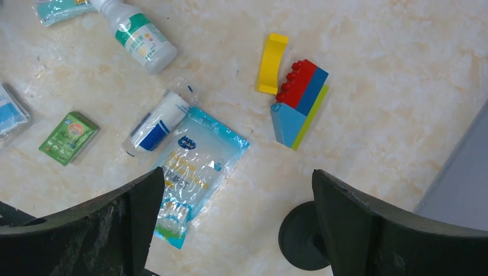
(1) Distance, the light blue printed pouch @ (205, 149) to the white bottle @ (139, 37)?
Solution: Around 15.5 centimetres
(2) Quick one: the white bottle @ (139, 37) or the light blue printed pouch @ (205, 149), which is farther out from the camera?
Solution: The light blue printed pouch
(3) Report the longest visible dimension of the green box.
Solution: Around 6.0 centimetres
